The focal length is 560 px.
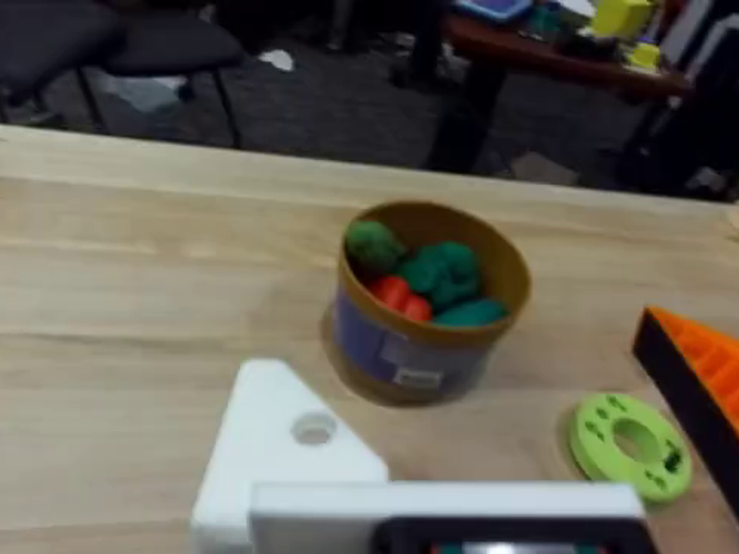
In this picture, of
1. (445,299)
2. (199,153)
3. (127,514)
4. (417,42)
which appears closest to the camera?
(127,514)

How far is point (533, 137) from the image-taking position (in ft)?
9.116

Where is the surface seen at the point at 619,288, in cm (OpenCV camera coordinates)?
(26.0, 1.2, 57.6)

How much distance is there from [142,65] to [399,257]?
154.5 cm

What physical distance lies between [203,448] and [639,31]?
1717 mm

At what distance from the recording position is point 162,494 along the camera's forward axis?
0.333m

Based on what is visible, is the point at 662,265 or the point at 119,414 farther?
the point at 662,265

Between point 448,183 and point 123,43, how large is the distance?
1.454 metres

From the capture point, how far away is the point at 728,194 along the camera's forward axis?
6.841 feet

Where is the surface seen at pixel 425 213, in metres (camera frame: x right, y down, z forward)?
(0.045, -0.051, 0.447)

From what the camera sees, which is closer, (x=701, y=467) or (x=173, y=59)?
(x=701, y=467)

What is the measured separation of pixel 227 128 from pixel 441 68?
137.8 centimetres

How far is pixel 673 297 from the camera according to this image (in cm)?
58.3

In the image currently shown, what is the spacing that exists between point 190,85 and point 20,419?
2.407m

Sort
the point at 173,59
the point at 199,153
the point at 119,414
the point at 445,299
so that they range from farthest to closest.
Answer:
the point at 173,59 > the point at 199,153 > the point at 445,299 > the point at 119,414

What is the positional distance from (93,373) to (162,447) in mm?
76

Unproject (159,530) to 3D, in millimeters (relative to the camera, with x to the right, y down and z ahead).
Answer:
(-118, 143, 318)

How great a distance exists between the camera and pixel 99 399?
37.0cm

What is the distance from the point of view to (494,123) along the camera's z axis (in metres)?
2.803

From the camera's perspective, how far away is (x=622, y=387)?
47.4 cm

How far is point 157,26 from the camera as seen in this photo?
6.090 ft

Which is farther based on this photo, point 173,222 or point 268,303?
point 173,222

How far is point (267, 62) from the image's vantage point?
2.923 m
